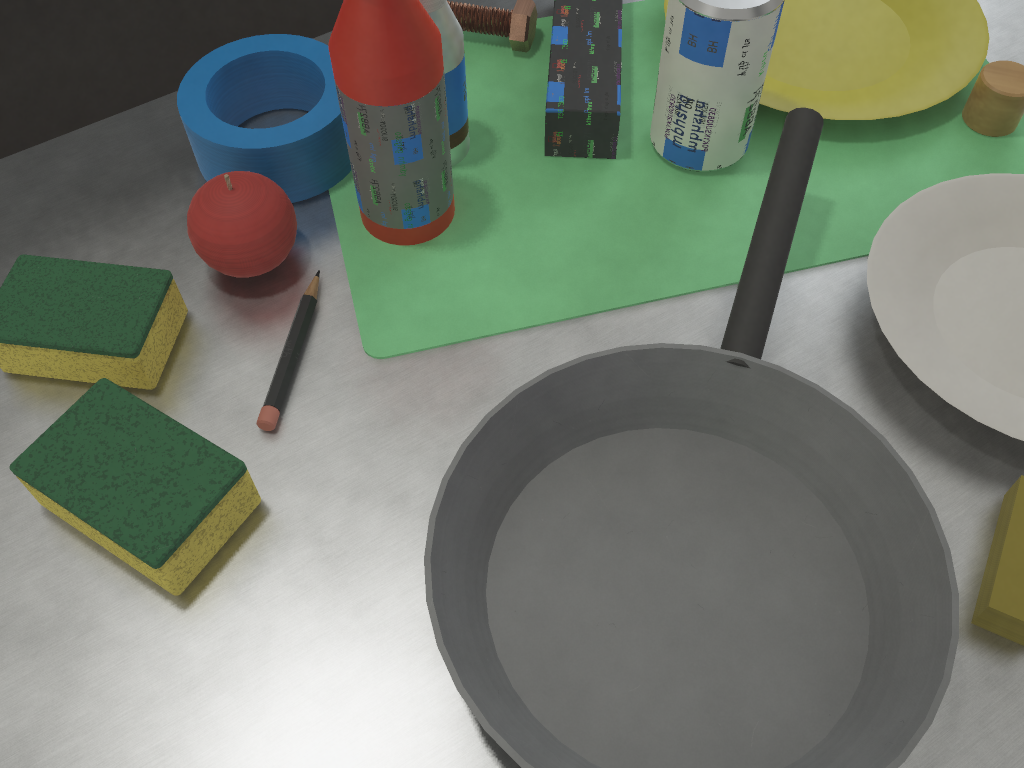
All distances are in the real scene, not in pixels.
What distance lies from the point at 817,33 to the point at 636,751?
1.759 feet

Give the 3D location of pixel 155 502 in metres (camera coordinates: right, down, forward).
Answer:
(-0.171, 0.057, 0.471)

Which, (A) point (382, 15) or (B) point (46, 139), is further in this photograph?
(B) point (46, 139)

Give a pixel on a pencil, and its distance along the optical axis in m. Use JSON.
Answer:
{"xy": [288, 358], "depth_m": 0.555}

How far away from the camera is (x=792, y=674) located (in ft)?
1.499

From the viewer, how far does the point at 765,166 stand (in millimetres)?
650

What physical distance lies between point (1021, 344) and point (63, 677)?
1.761 feet

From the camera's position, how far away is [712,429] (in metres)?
0.530

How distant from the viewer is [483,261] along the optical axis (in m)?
0.605

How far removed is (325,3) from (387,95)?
48.5cm

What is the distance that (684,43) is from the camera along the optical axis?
57.4 centimetres

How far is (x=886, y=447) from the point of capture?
0.478 metres

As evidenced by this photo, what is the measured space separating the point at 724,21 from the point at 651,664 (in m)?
0.350

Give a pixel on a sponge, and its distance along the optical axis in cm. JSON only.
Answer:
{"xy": [139, 484], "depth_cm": 47.7}

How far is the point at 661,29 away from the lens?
733mm

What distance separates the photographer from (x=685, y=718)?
446 mm

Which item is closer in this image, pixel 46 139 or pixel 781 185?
pixel 781 185

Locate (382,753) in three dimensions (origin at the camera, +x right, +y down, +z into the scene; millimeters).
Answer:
(-58, 167, 442)

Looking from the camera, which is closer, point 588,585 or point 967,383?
point 588,585
